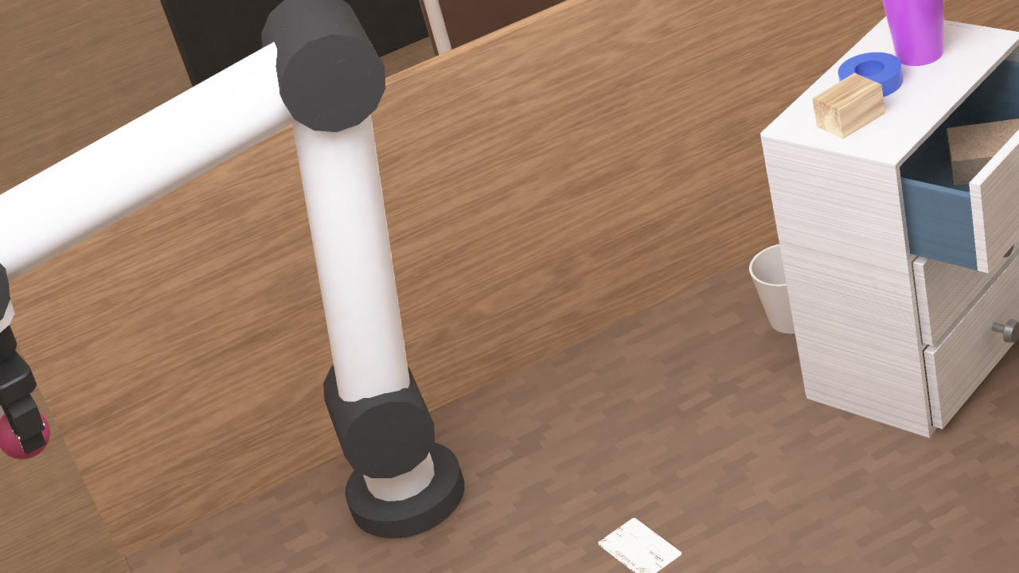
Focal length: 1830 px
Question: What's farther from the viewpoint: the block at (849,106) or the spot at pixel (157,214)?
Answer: The spot at pixel (157,214).

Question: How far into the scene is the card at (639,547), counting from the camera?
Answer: 2.02m.

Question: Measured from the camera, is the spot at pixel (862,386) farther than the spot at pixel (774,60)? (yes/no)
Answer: No.

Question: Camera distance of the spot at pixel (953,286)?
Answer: 1.98m.

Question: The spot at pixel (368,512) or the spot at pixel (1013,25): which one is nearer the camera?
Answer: The spot at pixel (368,512).

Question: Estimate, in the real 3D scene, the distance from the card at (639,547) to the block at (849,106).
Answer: 0.53m.

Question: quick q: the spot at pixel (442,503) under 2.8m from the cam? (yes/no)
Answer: Yes.

